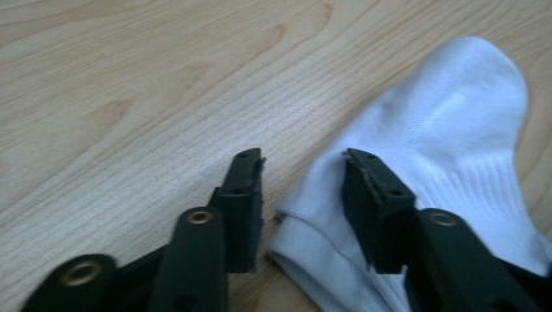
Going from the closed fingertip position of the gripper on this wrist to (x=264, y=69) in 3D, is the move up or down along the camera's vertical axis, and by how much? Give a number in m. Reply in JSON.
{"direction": "up", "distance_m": 0.049}

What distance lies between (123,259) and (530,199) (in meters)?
0.173

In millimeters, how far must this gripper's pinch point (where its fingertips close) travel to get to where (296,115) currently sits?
29

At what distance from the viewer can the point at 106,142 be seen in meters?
0.110

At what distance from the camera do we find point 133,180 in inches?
4.17

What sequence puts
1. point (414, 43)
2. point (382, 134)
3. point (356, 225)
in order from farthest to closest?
1. point (414, 43)
2. point (382, 134)
3. point (356, 225)

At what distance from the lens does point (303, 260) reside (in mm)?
84

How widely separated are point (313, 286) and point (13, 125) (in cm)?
12.4

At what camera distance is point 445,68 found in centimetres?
11.1

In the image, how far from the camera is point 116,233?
0.098m

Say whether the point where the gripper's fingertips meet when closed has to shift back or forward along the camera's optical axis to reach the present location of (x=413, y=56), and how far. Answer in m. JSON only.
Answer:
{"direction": "forward", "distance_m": 0.038}

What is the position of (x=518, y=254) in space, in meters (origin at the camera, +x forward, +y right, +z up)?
(0.097, 0.084, -0.034)

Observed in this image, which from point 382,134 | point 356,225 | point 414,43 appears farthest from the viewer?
point 414,43

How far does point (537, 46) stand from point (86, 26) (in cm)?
24.8

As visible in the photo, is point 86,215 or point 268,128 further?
point 268,128

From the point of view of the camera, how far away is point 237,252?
0.073 metres

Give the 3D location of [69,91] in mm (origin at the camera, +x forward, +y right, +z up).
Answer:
(115, -85, 27)

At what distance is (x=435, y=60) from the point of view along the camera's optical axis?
116mm

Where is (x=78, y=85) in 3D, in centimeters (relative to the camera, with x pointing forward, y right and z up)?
(11.7, -8.2, 3.0)

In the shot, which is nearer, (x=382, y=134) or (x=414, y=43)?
(x=382, y=134)

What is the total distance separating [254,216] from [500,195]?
93 millimetres

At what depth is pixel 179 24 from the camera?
137 millimetres

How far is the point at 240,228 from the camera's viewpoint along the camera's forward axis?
0.072 m

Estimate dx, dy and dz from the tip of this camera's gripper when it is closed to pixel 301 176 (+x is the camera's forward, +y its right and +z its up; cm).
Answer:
(0.1, 0.1, -0.1)

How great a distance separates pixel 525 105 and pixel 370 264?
11.0 centimetres

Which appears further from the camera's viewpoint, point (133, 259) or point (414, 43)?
point (414, 43)

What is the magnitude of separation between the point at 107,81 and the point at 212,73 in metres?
0.044
